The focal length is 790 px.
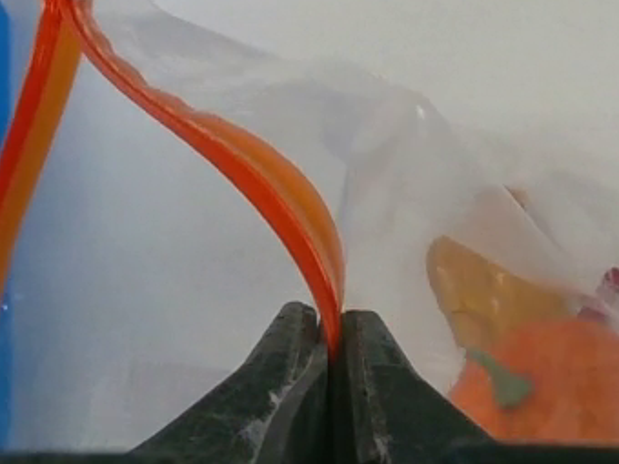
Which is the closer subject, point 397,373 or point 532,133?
point 397,373

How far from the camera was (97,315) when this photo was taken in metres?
0.454

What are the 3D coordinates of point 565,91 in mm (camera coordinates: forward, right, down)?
(379, 126, -69)

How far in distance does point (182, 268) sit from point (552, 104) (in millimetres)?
215

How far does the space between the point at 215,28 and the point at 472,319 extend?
24.8cm

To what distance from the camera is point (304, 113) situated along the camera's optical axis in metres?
0.436

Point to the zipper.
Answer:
(270,190)

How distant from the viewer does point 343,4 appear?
0.453m

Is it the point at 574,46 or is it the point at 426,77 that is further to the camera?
the point at 426,77

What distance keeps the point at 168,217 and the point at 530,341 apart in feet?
0.717

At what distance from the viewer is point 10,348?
47.3 centimetres

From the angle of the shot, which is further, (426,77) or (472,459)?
(426,77)

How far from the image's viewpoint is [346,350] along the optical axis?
4.70 inches

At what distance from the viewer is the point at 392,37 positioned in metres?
0.431

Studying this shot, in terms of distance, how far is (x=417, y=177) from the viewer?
39.8 centimetres

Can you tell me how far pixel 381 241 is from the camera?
39.6 centimetres

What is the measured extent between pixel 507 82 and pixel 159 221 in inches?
8.22

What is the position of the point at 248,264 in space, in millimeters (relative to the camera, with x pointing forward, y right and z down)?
(424, -32, 17)
